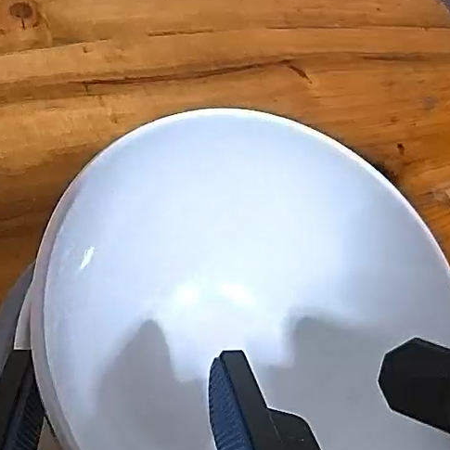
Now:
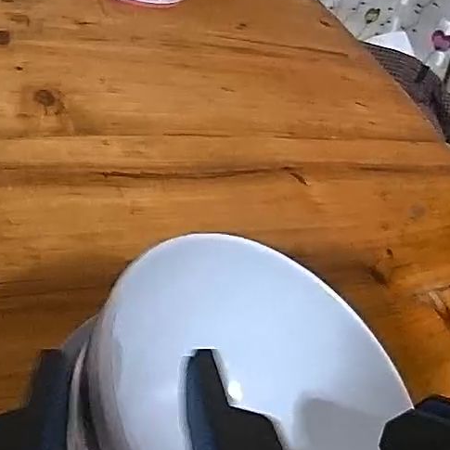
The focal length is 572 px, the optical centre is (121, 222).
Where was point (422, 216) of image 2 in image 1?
[436, 108]
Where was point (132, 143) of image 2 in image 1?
[113, 48]
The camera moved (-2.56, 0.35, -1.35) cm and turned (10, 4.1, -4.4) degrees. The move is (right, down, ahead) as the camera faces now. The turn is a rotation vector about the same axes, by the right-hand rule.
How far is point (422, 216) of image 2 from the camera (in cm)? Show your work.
In image 1: (436, 108)
Lens distortion: too large to triangulate
Estimated depth ~ 33.2 cm
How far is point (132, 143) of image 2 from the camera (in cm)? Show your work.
In image 1: (113, 48)
Lens distortion: too large to triangulate
Estimated depth ~ 30.6 cm
